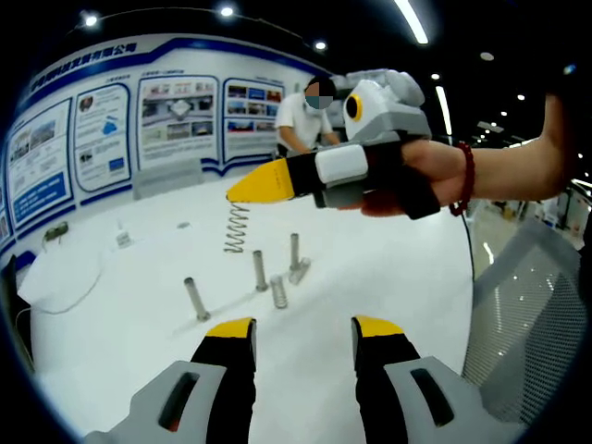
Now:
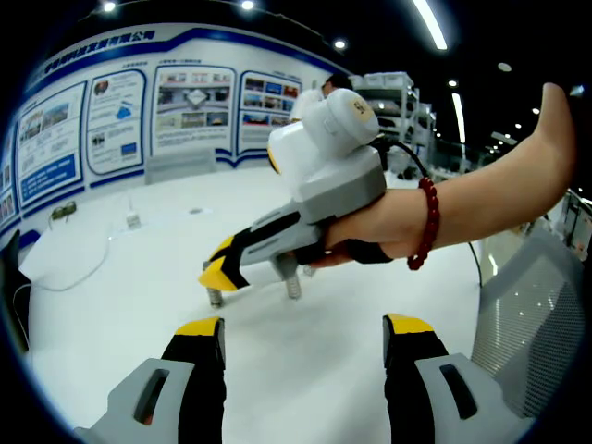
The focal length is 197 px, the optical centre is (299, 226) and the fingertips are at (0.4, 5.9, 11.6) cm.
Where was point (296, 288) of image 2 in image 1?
[283, 298]
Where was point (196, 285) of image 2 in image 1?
[186, 300]
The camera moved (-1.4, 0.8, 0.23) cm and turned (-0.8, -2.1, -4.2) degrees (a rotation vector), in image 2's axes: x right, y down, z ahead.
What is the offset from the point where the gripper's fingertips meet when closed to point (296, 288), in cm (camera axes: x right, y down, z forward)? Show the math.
Same point in image 1: (283, 298)
Lens distortion: too large to triangulate
Estimated depth ≈ 22.9 cm
Right of the camera ≈ -0.4 cm
Down from the camera ≈ 7.4 cm
From the fingertips = (right, down, depth) - fingertips = (-0.4, 7.4, 22.9) - (0.4, 5.9, 11.6) = (-0.8, 1.5, 11.3) cm
Between the fingers? no
